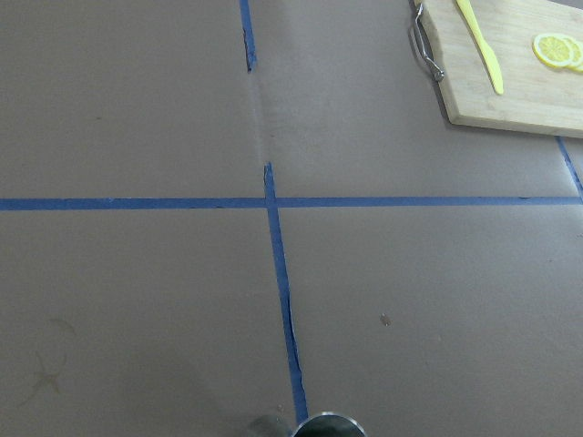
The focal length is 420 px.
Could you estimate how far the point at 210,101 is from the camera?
1.332 ft

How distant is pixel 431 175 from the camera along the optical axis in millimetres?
457

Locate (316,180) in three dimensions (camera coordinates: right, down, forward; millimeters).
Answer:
(24, -39, 409)

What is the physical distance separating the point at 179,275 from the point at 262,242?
7.5cm

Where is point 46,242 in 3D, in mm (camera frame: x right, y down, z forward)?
(-183, 16, 314)

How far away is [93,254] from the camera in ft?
1.053

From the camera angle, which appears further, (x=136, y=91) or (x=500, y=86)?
(x=500, y=86)

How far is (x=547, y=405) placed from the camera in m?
0.393

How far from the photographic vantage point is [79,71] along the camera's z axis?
375mm

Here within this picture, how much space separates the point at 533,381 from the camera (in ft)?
1.306

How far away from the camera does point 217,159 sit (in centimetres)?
38.4

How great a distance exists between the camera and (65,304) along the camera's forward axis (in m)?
0.303

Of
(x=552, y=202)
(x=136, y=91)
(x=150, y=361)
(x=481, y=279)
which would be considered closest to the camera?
(x=150, y=361)

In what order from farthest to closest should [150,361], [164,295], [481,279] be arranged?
1. [481,279]
2. [164,295]
3. [150,361]

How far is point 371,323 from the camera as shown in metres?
0.370

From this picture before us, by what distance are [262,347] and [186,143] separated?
0.624 feet

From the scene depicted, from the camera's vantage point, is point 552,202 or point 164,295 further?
point 552,202

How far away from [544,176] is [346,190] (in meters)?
0.271

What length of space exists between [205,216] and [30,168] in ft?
0.457

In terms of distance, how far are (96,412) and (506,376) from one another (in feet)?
1.143

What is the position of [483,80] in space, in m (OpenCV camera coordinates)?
(0.233, -0.171, 0.516)

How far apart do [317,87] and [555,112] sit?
32.1 cm

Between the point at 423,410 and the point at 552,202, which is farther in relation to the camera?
the point at 552,202
